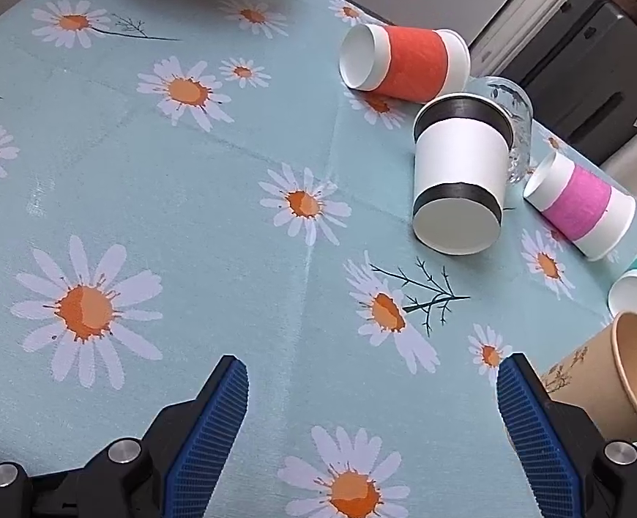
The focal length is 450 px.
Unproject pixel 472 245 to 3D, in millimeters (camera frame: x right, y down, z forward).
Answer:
(97, -8, 274)

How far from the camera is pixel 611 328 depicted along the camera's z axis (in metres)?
0.180

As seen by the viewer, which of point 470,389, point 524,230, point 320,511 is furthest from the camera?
point 524,230

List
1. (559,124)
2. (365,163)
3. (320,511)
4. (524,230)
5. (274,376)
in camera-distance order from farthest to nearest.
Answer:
(559,124)
(524,230)
(365,163)
(274,376)
(320,511)

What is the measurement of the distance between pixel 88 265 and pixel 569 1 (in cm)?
145.6

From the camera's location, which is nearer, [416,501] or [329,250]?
[416,501]

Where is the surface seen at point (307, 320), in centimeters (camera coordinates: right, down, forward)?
(-0.5, 2.9, 21.6)

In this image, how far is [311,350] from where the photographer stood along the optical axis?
208mm

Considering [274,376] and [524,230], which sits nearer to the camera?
[274,376]

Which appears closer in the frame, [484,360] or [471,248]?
[484,360]

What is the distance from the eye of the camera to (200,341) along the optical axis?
0.611 ft

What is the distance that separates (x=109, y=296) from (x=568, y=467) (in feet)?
0.570

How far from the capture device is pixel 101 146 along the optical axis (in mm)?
213

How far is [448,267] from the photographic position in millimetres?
286

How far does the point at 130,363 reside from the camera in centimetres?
16.6

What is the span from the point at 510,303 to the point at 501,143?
0.111 m

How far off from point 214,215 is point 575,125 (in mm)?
1265

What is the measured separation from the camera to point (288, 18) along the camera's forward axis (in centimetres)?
37.5

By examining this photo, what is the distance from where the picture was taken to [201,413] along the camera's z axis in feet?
0.312

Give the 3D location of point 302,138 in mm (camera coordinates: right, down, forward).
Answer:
(-12, -79, 289)

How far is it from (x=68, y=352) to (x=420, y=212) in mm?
202

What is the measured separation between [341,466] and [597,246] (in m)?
0.315

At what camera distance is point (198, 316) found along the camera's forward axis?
0.191 meters
